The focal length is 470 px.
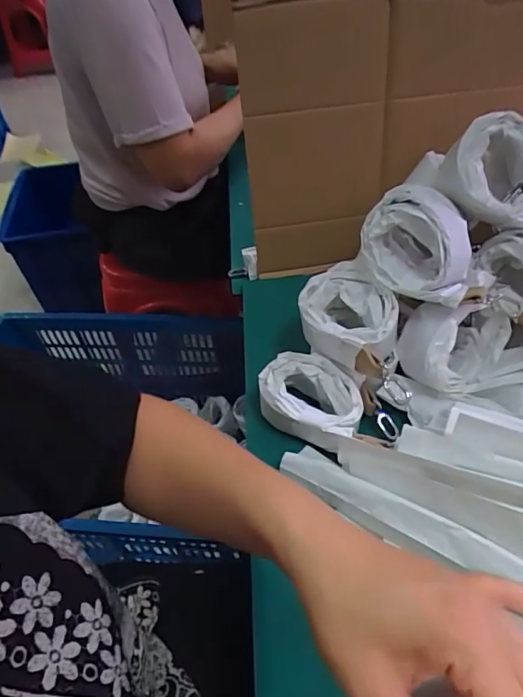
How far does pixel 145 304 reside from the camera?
3.819ft

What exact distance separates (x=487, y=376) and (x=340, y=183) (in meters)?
0.461

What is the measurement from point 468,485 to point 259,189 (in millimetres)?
656

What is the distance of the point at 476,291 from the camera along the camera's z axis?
43.4 cm

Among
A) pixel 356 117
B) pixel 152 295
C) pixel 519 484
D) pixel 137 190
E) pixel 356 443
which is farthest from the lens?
pixel 152 295

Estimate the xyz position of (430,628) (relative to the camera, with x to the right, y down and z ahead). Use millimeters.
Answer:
(67, 112, 187)

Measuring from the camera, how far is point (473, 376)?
47.3 cm

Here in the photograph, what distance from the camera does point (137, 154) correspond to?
80.2 centimetres

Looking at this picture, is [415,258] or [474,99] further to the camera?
[474,99]

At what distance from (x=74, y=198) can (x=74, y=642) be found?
4.537 ft

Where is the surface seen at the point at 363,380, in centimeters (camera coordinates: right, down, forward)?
(10.3, 3.2, 47.1)

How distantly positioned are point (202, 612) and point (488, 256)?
1.630ft

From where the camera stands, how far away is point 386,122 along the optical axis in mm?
605

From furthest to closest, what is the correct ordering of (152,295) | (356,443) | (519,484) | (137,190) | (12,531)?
1. (152,295)
2. (137,190)
3. (356,443)
4. (519,484)
5. (12,531)

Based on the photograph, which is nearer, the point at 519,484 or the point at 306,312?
the point at 519,484

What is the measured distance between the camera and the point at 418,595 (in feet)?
0.641

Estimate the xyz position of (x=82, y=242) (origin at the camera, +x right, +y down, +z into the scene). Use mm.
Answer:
(-522, -310, 1366)

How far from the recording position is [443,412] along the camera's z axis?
459 millimetres

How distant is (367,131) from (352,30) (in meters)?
0.142

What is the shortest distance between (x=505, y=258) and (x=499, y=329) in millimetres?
78

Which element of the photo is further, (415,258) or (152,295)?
(152,295)

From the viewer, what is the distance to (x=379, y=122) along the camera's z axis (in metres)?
0.604

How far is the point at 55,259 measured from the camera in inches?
57.71
